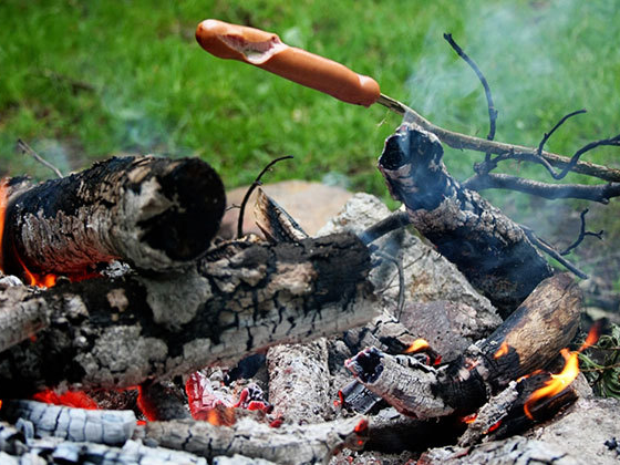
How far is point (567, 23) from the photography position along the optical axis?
18.6 ft

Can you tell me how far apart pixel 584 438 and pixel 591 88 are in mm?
3522

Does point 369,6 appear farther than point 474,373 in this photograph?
Yes

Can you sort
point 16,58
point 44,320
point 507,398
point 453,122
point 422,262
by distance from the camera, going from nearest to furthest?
point 44,320 → point 507,398 → point 422,262 → point 453,122 → point 16,58

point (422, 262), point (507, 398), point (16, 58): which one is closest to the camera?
point (507, 398)

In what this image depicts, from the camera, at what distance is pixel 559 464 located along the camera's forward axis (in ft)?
5.48

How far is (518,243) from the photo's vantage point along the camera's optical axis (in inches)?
94.7

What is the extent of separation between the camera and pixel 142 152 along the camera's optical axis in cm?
496

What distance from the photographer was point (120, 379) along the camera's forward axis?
171cm

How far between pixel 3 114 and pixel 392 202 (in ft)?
10.6

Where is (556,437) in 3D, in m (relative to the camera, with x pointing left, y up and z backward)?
(-0.71, -0.59, -1.98)

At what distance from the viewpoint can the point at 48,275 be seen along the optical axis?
7.93 feet

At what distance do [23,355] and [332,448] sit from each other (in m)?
0.79

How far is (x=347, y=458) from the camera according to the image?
2.16 m

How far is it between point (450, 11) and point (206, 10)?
7.26 ft

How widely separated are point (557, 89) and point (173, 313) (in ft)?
13.2

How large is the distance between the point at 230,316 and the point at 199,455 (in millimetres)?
345

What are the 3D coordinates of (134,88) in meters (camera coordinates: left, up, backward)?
(1.38, 1.14, -5.45)

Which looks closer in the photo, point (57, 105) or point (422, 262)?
point (422, 262)

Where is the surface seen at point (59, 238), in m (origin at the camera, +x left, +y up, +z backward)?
(0.78, -0.02, -2.14)

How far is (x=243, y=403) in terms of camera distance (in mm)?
2269

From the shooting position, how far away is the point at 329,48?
5.68 m

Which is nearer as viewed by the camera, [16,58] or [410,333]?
[410,333]
